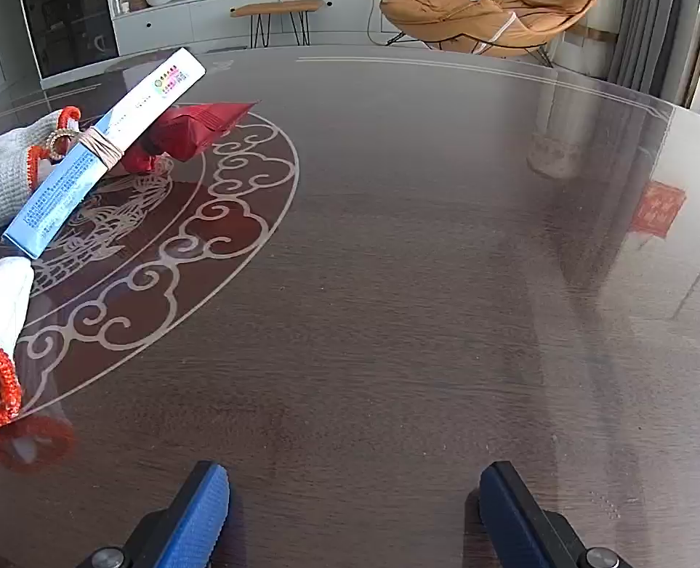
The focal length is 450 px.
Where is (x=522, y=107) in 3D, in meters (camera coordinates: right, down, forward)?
(0.156, -0.168, 0.372)

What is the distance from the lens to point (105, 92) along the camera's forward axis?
49.1 cm

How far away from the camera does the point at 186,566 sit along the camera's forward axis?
7.7 centimetres

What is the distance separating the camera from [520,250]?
0.21 metres

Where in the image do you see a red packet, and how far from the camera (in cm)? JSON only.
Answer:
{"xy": [195, 128], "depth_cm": 21.0}

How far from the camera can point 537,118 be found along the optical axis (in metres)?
0.35

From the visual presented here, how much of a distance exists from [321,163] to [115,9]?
333.3cm

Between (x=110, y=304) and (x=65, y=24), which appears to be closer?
(x=110, y=304)

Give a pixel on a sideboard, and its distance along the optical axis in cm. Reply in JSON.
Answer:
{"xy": [214, 18], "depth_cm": 248.2}

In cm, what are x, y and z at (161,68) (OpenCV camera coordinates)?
(-10.7, -12.9, 22.5)

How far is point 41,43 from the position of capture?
259.4 centimetres

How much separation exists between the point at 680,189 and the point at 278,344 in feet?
1.08

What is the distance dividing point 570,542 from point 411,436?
0.223 ft

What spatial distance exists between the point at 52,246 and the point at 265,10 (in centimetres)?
269.3

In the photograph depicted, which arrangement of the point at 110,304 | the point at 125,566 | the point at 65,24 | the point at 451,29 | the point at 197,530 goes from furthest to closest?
the point at 65,24 → the point at 451,29 → the point at 110,304 → the point at 197,530 → the point at 125,566

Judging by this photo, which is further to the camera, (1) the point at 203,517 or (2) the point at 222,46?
(2) the point at 222,46

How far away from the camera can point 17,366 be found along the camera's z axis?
15.6 cm

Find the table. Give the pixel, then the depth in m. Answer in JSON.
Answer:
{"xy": [451, 290], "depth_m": 0.186}

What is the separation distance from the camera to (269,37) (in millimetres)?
2570

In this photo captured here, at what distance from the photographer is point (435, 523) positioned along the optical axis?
11.5cm
